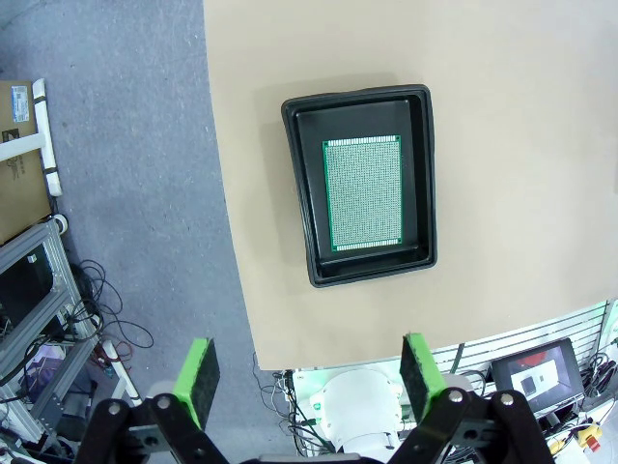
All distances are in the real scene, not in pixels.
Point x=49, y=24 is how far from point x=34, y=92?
Around 11 inches
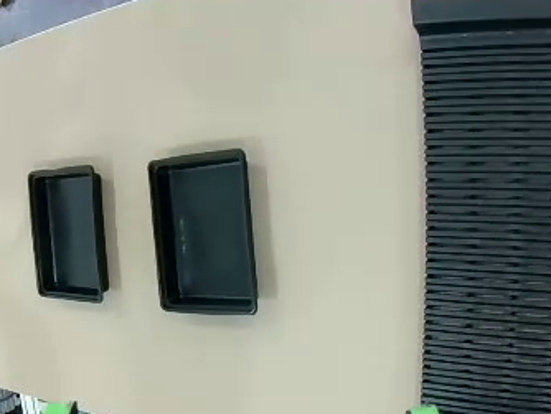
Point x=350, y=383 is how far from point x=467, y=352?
Around 6 inches
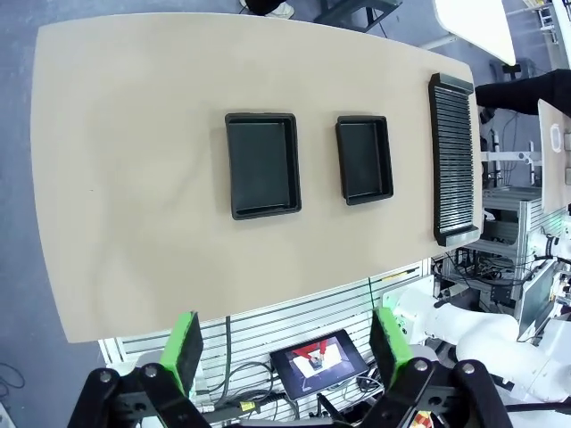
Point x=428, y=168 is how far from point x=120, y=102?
Around 30 inches
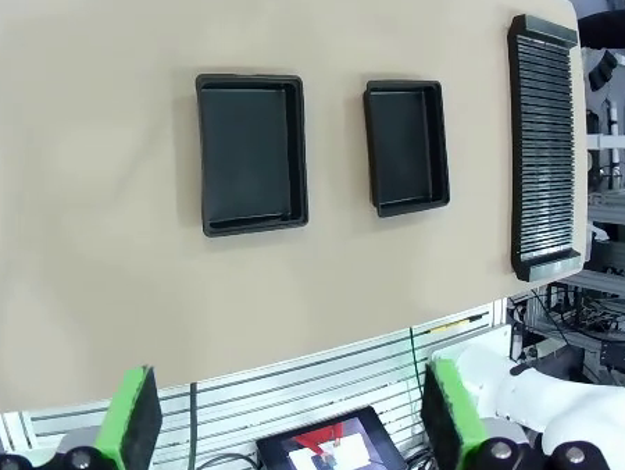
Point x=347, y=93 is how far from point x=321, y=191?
Around 6 inches
